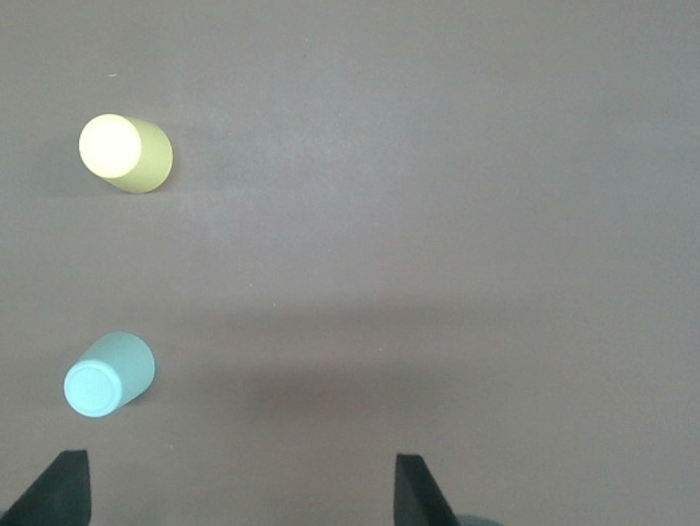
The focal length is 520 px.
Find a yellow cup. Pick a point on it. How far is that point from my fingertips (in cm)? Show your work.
Where the fingertips would meet: pixel (248, 466), depth ~ 16.4 cm
Yellow cup: pixel (125, 150), depth ~ 46.1 cm
Ahead = object depth - fingertip depth = 46.1 - 16.4 = 29.7 cm
Right of the fingertips ~ -12.9 cm
Down from the fingertips ~ -17.2 cm
Straight-line distance = sqrt(ahead**2 + right**2 + down**2) = sqrt(29.7**2 + (-12.9)**2 + (-17.2)**2) = 36.7 cm
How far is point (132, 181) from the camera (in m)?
0.49
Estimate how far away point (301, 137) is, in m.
0.54
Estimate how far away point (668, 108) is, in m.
0.52
